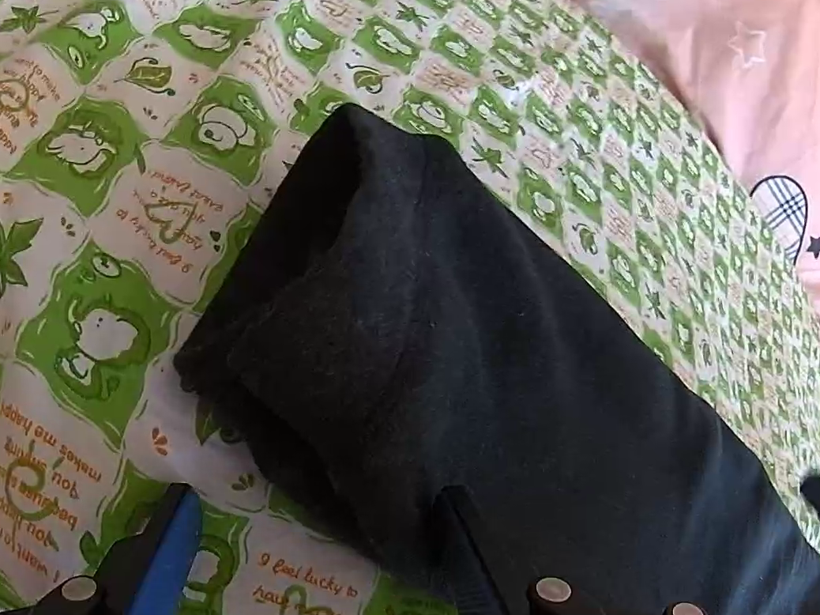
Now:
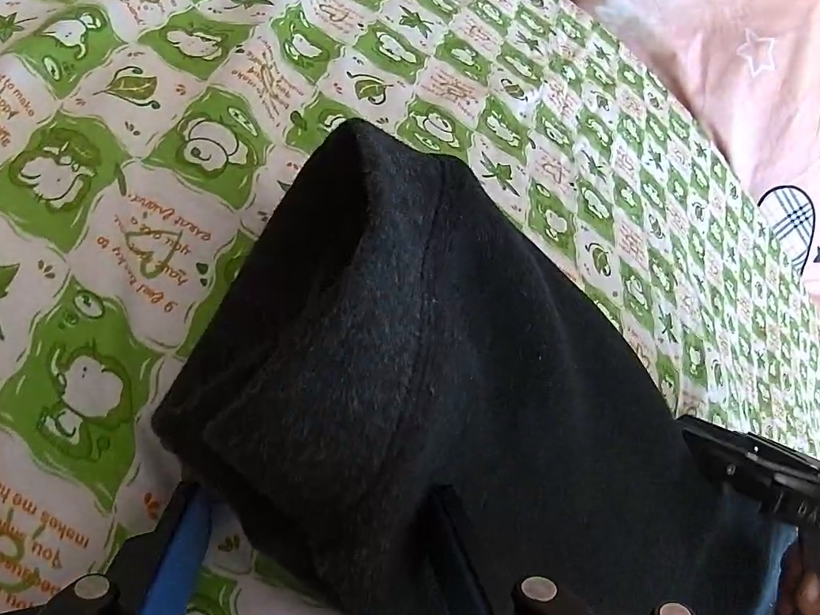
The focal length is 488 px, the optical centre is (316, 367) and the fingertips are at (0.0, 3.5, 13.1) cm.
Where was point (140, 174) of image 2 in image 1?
[158, 153]
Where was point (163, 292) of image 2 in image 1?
[180, 256]
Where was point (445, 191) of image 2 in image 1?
[429, 163]
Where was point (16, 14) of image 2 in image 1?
[37, 7]
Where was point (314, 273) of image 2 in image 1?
[313, 239]
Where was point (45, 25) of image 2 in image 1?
[67, 18]
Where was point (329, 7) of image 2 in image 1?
[329, 3]
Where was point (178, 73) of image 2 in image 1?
[191, 63]
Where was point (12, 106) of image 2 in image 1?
[40, 90]
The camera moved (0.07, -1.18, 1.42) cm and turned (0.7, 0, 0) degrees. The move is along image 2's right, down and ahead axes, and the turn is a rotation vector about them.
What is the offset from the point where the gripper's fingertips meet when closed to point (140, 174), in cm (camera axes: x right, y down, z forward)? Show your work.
Same point in image 1: (158, 153)
Lens distortion: significant, but it mostly cancels in the depth
With the camera's turn undone = (158, 153) rotated by (-0.7, 0, 0) degrees = (159, 160)
Shift in x = 159 - 140 = 19 px
Pixels from centre = 159 - 316 = -157 px
Depth = (focal length * move right - pixels from centre * move ahead) / shift = (488 * 0.07 - (-157) * 1.42) / 19 = (34.16 - (-222.94)) / 19 = 257.1 / 19 = 13.5 cm
Right of the camera ≈ -5.4 cm
Down from the camera ≈ -5.9 cm
From the fingertips = (right, down, depth) - fingertips = (-5.4, -5.9, 13.5) - (0.0, 3.5, 13.1) = (-5.4, -9.4, 0.4) cm
Between the fingers? no
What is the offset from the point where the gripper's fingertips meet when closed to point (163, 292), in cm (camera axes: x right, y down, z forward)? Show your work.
Same point in image 1: (180, 256)
Lens distortion: too large to triangulate
Depth ≈ 12.9 cm
Right of the camera ≈ -4.2 cm
Down from the camera ≈ -2.1 cm
From the fingertips = (right, down, depth) - fingertips = (-4.2, -2.1, 12.9) - (0.0, 3.5, 13.1) = (-4.2, -5.6, -0.2) cm
Between the fingers? no
